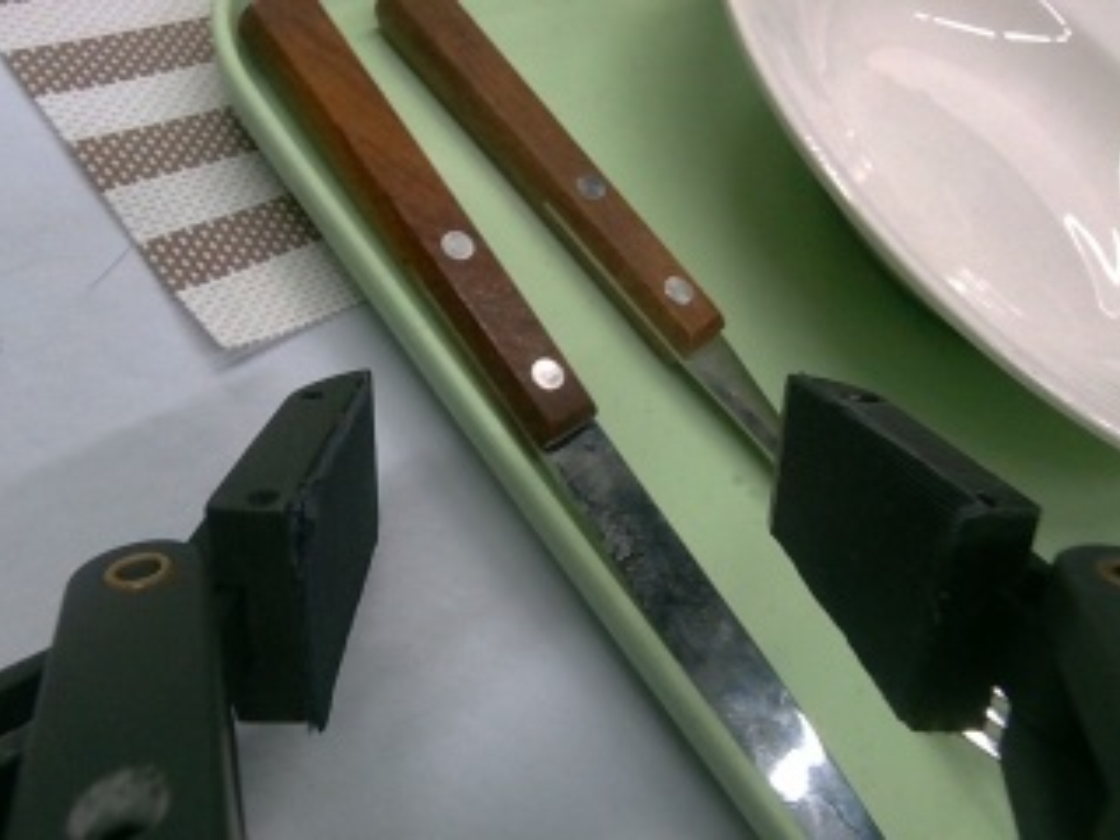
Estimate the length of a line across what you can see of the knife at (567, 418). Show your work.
Real size ≈ 1.2 cm
Edge pixels: (533, 442), (591, 402)
Size in pixels = √((591 − 533)² + (442 − 402)²) = 70 px
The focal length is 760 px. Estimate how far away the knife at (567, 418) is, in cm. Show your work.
Depth = focal length × real size ÷ size in pixels = 760 × 1.2 ÷ 70 = 13.0 cm
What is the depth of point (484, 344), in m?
0.127
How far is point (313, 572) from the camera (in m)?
0.071
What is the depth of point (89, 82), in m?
0.137
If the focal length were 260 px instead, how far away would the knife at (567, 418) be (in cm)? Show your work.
Depth = focal length × real size ÷ size in pixels = 260 × 1.2 ÷ 70 = 4.5 cm
